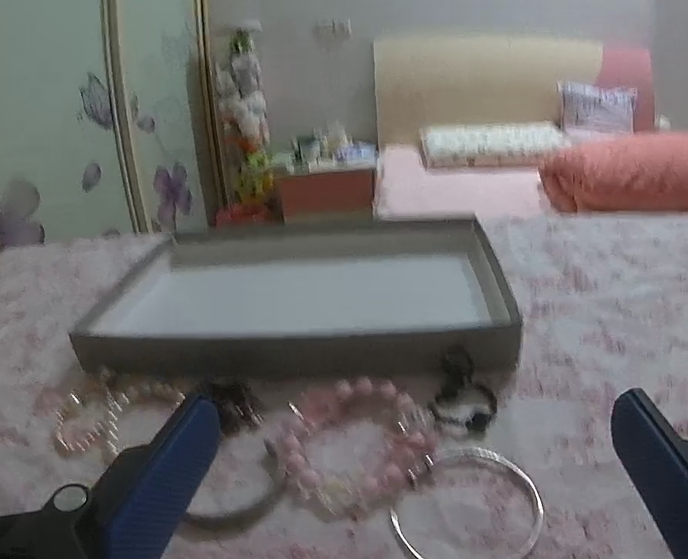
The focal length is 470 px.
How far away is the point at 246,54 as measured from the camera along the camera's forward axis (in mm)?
2085

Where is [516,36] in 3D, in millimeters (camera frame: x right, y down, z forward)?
(837, -1236, 2053)

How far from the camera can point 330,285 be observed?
1.385ft

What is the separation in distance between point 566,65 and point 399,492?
2416 mm

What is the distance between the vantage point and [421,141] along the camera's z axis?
7.419 feet

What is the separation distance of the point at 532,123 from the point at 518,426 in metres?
2.275

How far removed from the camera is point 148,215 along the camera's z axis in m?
1.791

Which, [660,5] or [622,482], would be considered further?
[660,5]

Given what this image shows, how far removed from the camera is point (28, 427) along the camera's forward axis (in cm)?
27.2

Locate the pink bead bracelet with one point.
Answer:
(355, 453)

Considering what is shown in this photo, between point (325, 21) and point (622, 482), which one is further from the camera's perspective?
point (325, 21)

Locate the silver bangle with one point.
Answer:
(465,514)

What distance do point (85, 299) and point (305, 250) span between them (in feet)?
0.808

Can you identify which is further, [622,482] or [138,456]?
[622,482]

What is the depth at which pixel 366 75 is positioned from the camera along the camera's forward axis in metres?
2.243

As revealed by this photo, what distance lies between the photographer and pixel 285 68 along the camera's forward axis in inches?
89.20

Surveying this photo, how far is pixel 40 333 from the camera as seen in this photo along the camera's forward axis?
1.294 feet

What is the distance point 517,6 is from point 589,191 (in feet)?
4.719

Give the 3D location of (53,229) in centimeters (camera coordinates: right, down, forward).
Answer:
(-90.2, -14.1, 125.3)
